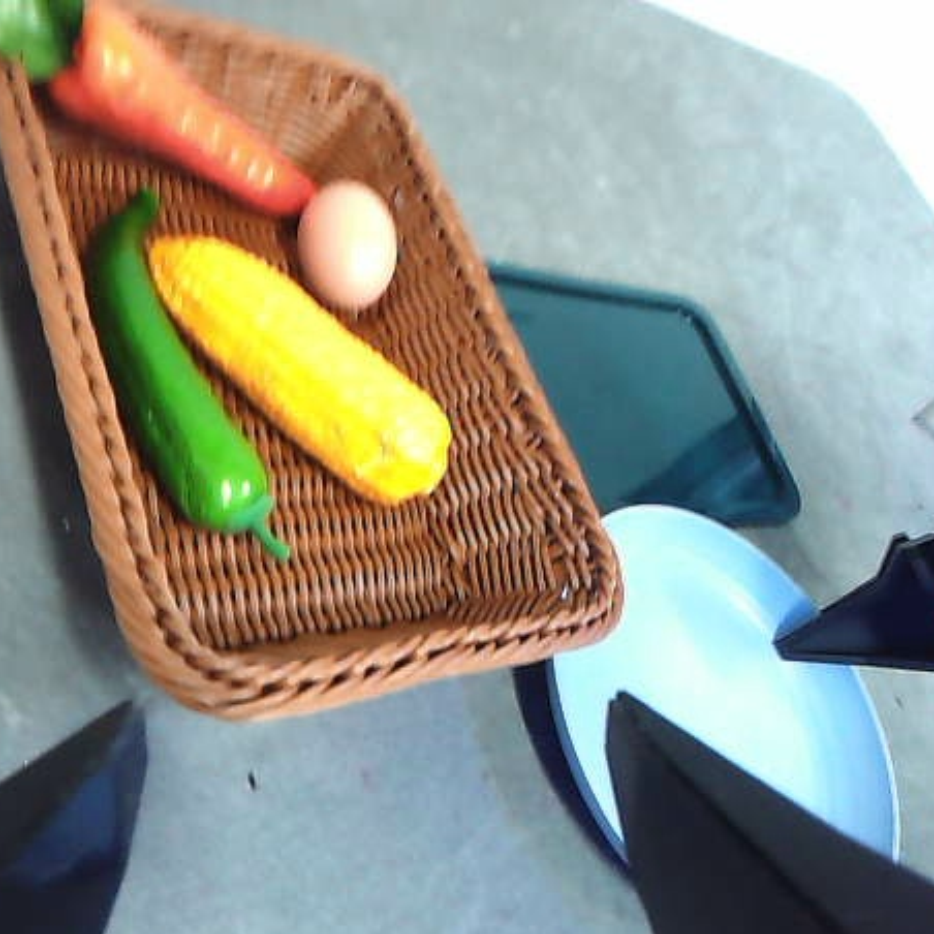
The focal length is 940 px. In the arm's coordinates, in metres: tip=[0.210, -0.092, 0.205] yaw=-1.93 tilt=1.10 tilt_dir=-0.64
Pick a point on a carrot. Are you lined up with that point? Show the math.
Carrot: at (180, 114)
Spot straight below the gripper: below the image
Offset right in the image ~ -0.031 m
Offset up in the image ~ 0.296 m
Image right, in the arm's axes = (cos(yaw), sin(yaw)) = (cos(-1.93), sin(-1.93)) = (-0.352, -0.936)
Image up, in the arm's axes = (-sin(yaw), cos(yaw)) = (0.936, -0.352)
Move = offset right * image right + offset up * image up = -0.031 * (-0.352, -0.936) + 0.296 * (0.936, -0.352) = (0.288, -0.075) m
Target = tip + move = (0.210, -0.092) + (0.288, -0.075) = (0.498, -0.167) m
Distance to move = sqrt(0.288**2 + (-0.075)**2) = 0.298 m
Lined up (within 0.02 m)? 0.298 >= 0.02, so no
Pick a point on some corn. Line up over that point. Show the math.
Corn: at (304, 370)
Spot straight below the gripper: below the image
Offset right in the image ~ 0.035 m
Offset up in the image ~ 0.199 m
Image right, in the arm's axes = (cos(yaw), sin(yaw)) = (cos(-1.93), sin(-1.93)) = (-0.352, -0.936)
Image up, in the arm's axes = (-sin(yaw), cos(yaw)) = (0.936, -0.352)
Move = offset right * image right + offset up * image up = 0.035 * (-0.352, -0.936) + 0.199 * (0.936, -0.352) = (0.174, -0.103) m
Target = tip + move = (0.210, -0.092) + (0.174, -0.103) = (0.384, -0.195) m
Distance to move = sqrt(0.174**2 + (-0.103)**2) = 0.202 m
Lined up before the move (within 0.02 m)? 0.202 >= 0.02, so no
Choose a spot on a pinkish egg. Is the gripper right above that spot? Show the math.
Pinkish egg: at (348, 242)
Spot straight below the gripper: below the image
Offset right in the image ~ 0.049 m
Offset up in the image ~ 0.277 m
Image right, in the arm's axes = (cos(yaw), sin(yaw)) = (cos(-1.93), sin(-1.93)) = (-0.352, -0.936)
Image up, in the arm's axes = (-sin(yaw), cos(yaw)) = (0.936, -0.352)
Move = offset right * image right + offset up * image up = 0.049 * (-0.352, -0.936) + 0.277 * (0.936, -0.352) = (0.242, -0.143) m
Target = tip + move = (0.210, -0.092) + (0.242, -0.143) = (0.452, -0.235) m
Distance to move = sqrt(0.242**2 + (-0.143)**2) = 0.281 m
Lined up (within 0.02 m)? 0.281 >= 0.02, so no
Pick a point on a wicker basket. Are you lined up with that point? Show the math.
Wicker basket: at (530, 561)
Spot straight below the gripper: below the image
Offset right in the image ~ 0.142 m
Offset up in the image ~ 0.158 m
Image right, in the arm's axes = (cos(yaw), sin(yaw)) = (cos(-1.93), sin(-1.93)) = (-0.352, -0.936)
Image up, in the arm's axes = (-sin(yaw), cos(yaw)) = (0.936, -0.352)
Move = offset right * image right + offset up * image up = 0.142 * (-0.352, -0.936) + 0.158 * (0.936, -0.352) = (0.098, -0.189) m
Target = tip + move = (0.210, -0.092) + (0.098, -0.189) = (0.308, -0.281) m
Distance to move = sqrt(0.098**2 + (-0.189)**2) = 0.213 m
Lined up (within 0.02 m)? 0.213 >= 0.02, so no
